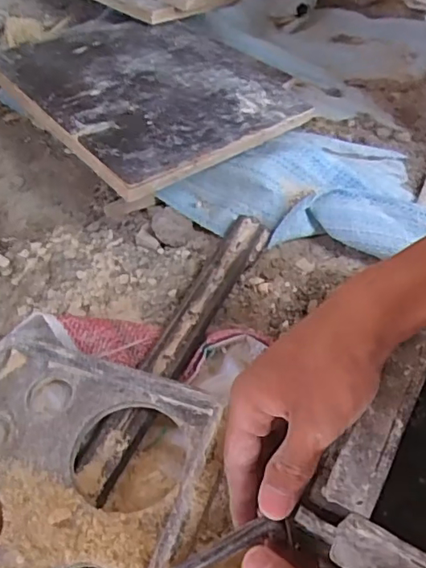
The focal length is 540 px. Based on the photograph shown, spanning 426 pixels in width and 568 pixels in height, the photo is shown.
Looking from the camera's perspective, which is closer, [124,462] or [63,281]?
[124,462]

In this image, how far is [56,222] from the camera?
52.1 centimetres

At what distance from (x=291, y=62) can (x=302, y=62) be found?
1.5 centimetres

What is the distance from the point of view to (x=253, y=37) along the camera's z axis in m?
0.70

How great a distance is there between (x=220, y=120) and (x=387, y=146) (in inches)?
7.53

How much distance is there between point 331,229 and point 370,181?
8.0cm

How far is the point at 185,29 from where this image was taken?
643 mm

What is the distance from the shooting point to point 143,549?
315mm

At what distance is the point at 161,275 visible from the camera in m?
0.49

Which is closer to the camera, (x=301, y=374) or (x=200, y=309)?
(x=301, y=374)

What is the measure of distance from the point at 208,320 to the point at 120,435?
0.12 metres

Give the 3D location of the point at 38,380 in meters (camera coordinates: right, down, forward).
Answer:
(-0.128, 0.071, 0.400)

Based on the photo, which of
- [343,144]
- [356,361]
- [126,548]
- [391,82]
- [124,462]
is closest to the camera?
[356,361]

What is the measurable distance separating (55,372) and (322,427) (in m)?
0.22

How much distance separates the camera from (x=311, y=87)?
66.1cm

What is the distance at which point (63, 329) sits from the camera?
424 millimetres

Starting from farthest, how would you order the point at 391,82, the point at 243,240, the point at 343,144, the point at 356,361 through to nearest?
the point at 391,82
the point at 343,144
the point at 243,240
the point at 356,361

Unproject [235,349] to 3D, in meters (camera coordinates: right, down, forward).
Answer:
(0.017, 0.051, 0.427)

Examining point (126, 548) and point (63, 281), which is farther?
point (63, 281)

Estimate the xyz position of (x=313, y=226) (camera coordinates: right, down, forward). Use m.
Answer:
(0.096, -0.054, 0.518)

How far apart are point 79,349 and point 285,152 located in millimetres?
277

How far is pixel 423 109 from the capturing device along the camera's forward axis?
65.2 cm

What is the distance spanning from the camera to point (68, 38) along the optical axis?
588mm
